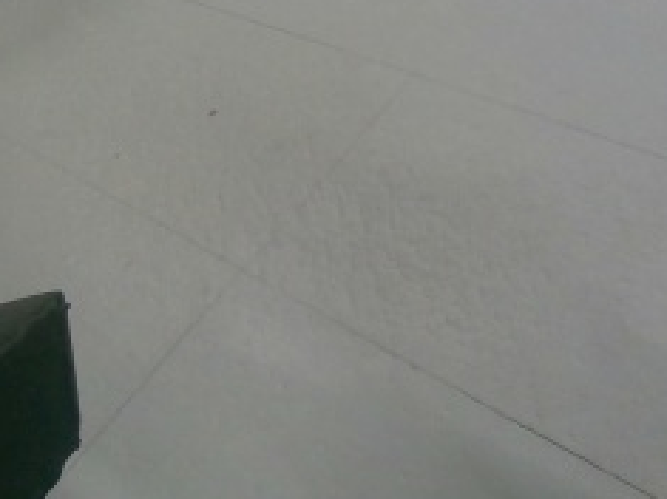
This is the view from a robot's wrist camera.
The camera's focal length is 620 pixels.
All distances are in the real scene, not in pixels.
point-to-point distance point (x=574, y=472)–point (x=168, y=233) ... 5 in
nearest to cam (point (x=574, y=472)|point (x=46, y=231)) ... Point (x=574, y=472)
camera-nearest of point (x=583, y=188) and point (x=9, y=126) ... Point (x=583, y=188)
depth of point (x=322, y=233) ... 7 in
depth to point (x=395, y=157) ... 8 in
